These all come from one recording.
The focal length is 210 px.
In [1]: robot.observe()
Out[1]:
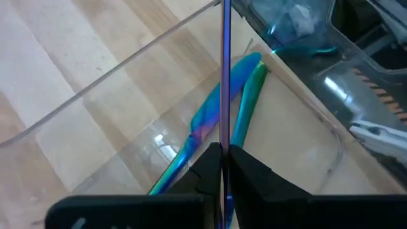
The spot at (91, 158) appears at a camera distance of 20.9 centimeters.
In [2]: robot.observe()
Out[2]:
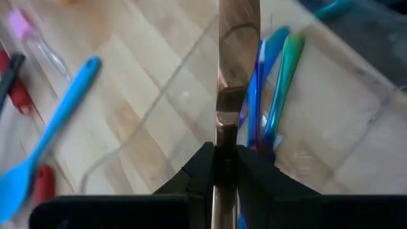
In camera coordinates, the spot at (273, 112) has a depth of 25.1 centimeters.
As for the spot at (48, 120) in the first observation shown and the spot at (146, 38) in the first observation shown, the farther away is the spot at (146, 38) in the first observation shown.
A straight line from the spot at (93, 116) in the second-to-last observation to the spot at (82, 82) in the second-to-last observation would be 4.1 centimeters long.
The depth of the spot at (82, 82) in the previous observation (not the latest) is 22.9 centimeters.
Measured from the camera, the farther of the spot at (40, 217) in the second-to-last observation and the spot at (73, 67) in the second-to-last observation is the spot at (73, 67) in the second-to-last observation.
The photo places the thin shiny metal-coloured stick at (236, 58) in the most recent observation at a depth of 9.0 centimeters.
